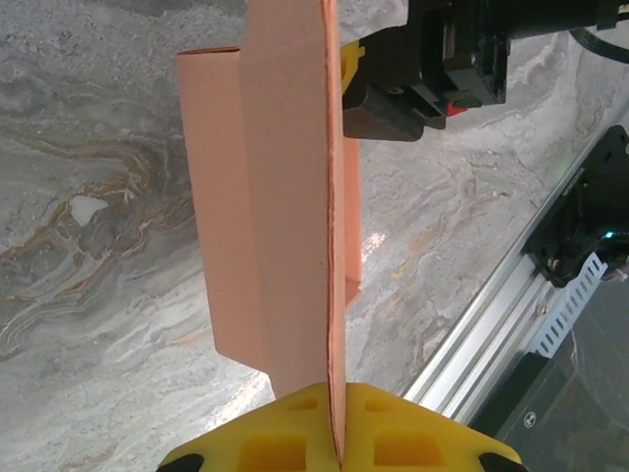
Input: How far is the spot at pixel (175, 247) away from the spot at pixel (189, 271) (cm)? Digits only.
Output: 2
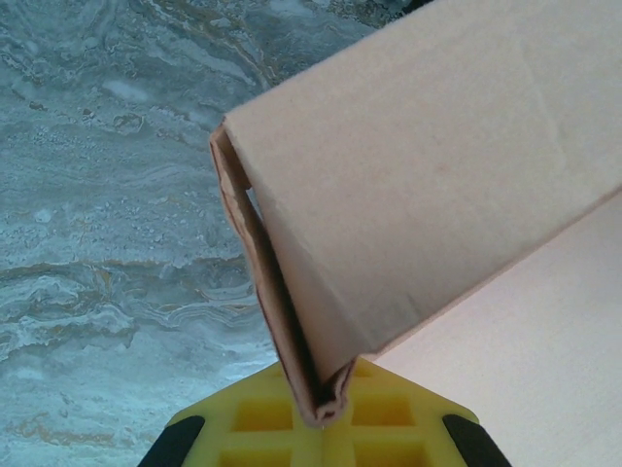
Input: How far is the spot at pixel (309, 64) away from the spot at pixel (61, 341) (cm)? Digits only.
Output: 30
